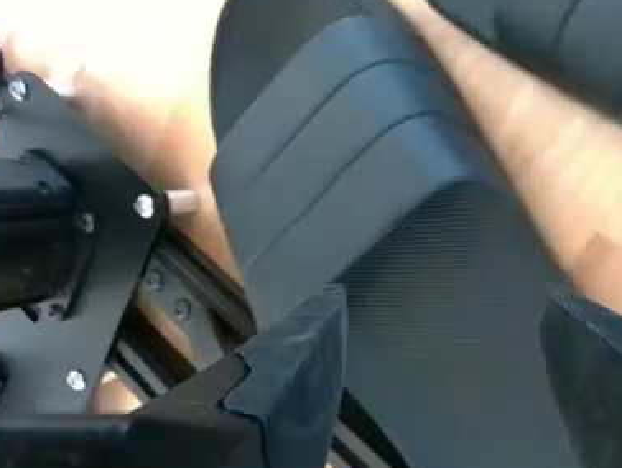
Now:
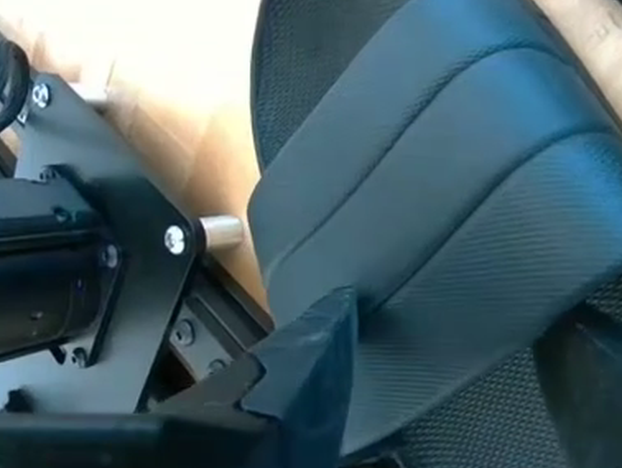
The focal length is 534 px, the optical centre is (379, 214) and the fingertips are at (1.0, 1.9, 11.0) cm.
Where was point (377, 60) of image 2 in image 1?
[302, 69]
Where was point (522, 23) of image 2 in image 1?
[392, 47]
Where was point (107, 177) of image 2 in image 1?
[82, 158]
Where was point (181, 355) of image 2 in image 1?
[148, 302]
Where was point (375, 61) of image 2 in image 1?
[300, 70]
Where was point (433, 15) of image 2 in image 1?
[337, 41]
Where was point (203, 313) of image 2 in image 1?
[168, 264]
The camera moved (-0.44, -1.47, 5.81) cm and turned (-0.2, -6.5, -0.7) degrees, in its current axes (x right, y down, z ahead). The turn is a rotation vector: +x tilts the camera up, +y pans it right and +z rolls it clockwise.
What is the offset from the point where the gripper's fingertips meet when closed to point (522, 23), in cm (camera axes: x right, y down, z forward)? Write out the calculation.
Same point in image 1: (392, 47)
Lens distortion: small
Corrected for the turn = (392, 47) rotated by (0.2, 6.5, 0.7) degrees = (455, 44)
Parallax in x = 455 - 522 = -67 px
Pixels from centre = 455 - 379 = 76 px
Depth = (focal length × move right - pixels from centre × move ahead) / parallax = (534 × (-0.44) - 76 × 5.81) / (-67) = (-234.96 - 441.56) / (-67) = -676.52 / (-67) = 10.1 cm
Right of the camera = (x - centre x) × depth / focal length = (522 - 379) × 10.1 / 534 = 2.7 cm
Down from the camera = (y - centre y) × depth / focal length = (23 - 214) × 10.1 / 534 = -3.6 cm
Offset = (right, down, depth) - fingertips = (2.7, -3.6, 10.1) - (1.0, 1.9, 11.0) = (1.7, -5.5, -0.9) cm
Between the fingers? no
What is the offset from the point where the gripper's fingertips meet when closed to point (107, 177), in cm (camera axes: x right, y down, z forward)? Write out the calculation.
Same point in image 1: (82, 158)
Lens distortion: small
Corrected for the turn = (82, 158) rotated by (0.2, 6.5, 0.7) degrees = (157, 156)
Parallax in x = 157 - 107 = 50 px
Pixels from centre = 157 - 379 = -222 px
Depth = (focal length × move right - pixels from centre × move ahead) / parallax = (534 × (-0.44) - (-222) × 5.81) / 50 = (-234.96 - (-1289.82)) / 50 = 1054.86 / 50 = 21.1 cm
Right of the camera = (x - centre x) × depth / focal length = (107 - 379) × 21.1 / 534 = -10.7 cm
Down from the camera = (y - centre y) × depth / focal length = (177 - 214) × 21.1 / 534 = -1.5 cm
Offset = (right, down, depth) - fingertips = (-10.7, -1.5, 21.1) - (1.0, 1.9, 11.0) = (-11.7, -3.4, 10.1) cm
Between the fingers? no
